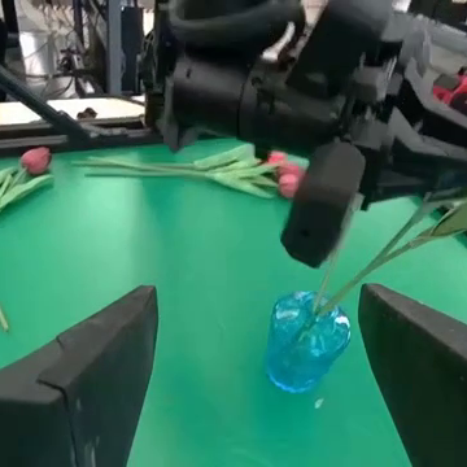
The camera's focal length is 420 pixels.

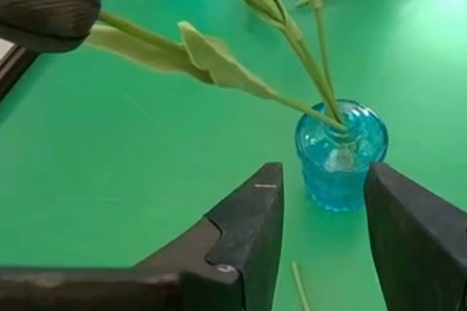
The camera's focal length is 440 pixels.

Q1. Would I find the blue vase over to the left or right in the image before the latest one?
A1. right

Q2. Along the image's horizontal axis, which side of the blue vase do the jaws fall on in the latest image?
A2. left

